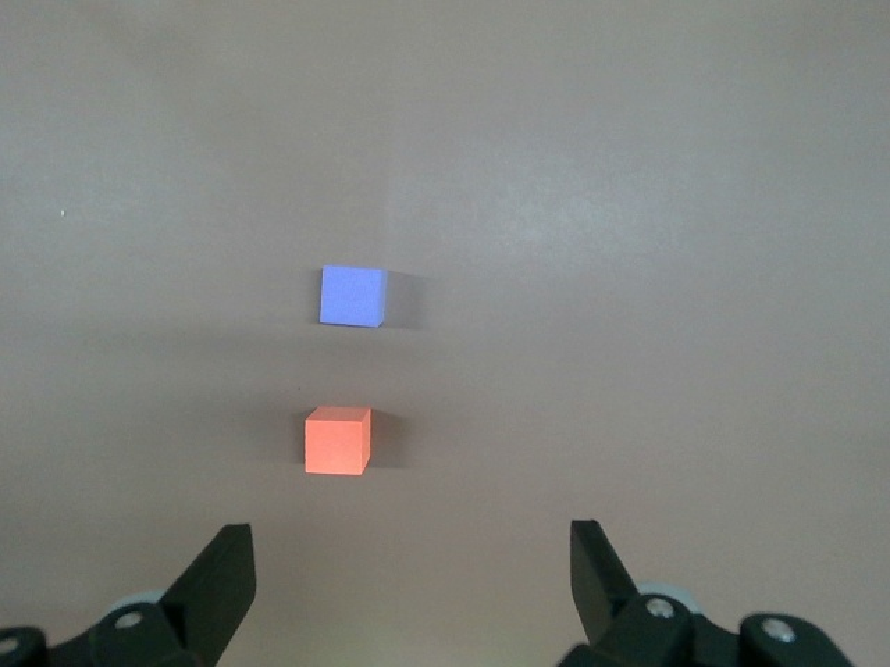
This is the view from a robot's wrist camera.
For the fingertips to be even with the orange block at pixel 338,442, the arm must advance 16.2 inches.
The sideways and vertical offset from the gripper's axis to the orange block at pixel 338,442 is 4.1 inches to the left and 4.1 inches down.
